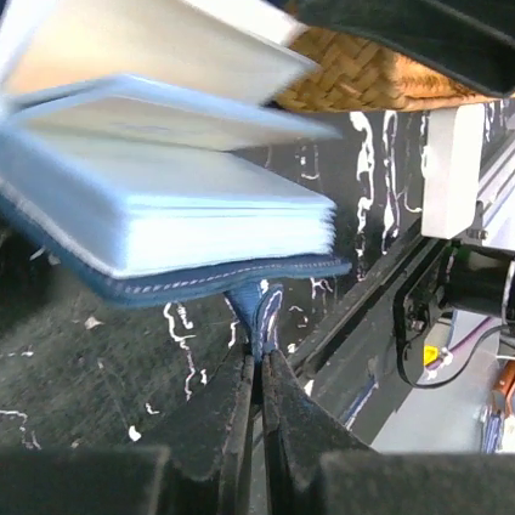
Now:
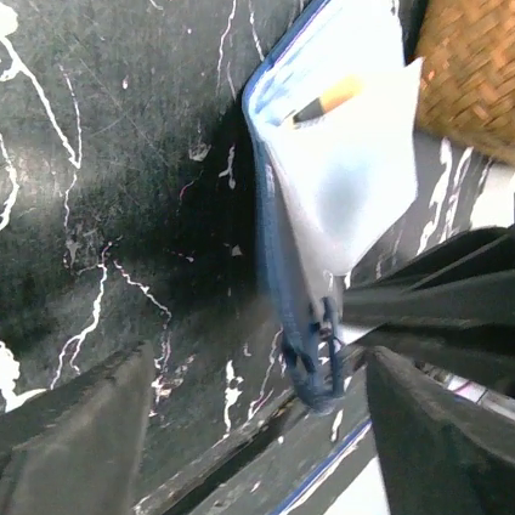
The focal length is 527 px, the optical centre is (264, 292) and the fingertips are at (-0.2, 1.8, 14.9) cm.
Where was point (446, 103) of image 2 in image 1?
[312, 84]
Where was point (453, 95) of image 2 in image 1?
[315, 73]
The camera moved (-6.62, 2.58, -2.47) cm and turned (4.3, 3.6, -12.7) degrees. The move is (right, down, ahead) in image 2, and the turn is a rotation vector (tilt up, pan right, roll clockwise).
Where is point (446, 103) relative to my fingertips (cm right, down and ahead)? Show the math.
Match in image 1: (312, 84)
Lens distortion: small
Corrected for the turn = (312, 84) rotated by (-4.3, -3.6, 12.7) degrees = (317, 141)
Disparity in x = 317 - 446 = -129 px
Pixels from centre = 317 - 264 = 53 px
Depth = (focal length * move right - pixels from centre * move ahead) / disparity = (527 * (-6.62) - 53 * (-2.47)) / (-129) = (-3488.74 - (-130.91)) / (-129) = -3357.83 / (-129) = 26.0 cm
Right of the camera = (x - centre x) * depth / focal length = (446 - 264) * 26.0 / 527 = 9.0 cm
Down from the camera = (y - centre y) * depth / focal length = (103 - 292) * 26.0 / 527 = -9.3 cm
Offset = (right, down, depth) - fingertips = (9.0, -9.3, 26.0) - (-0.2, 1.8, 14.9) = (9.2, -11.1, 11.1) cm
Would the fingertips close on that exact spot? no
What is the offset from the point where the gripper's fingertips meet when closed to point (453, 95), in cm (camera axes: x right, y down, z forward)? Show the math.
Match in image 1: (315, 73)
Lens distortion: small
Corrected for the turn = (315, 73) rotated by (-4.3, -3.6, 12.7) degrees = (322, 131)
Disparity in x = 322 - 453 = -131 px
Pixels from centre = 322 - 264 = 58 px
Depth = (focal length * move right - pixels from centre * move ahead) / disparity = (527 * (-6.62) - 58 * (-2.47)) / (-131) = (-3488.74 - (-143.26)) / (-131) = -3345.48 / (-131) = 25.5 cm
Right of the camera: about 9.3 cm
Down from the camera: about -9.7 cm
Offset = (right, down, depth) - fingertips = (9.3, -9.7, 25.5) - (-0.2, 1.8, 14.9) = (9.5, -11.5, 10.6) cm
Would the fingertips close on that exact spot? no
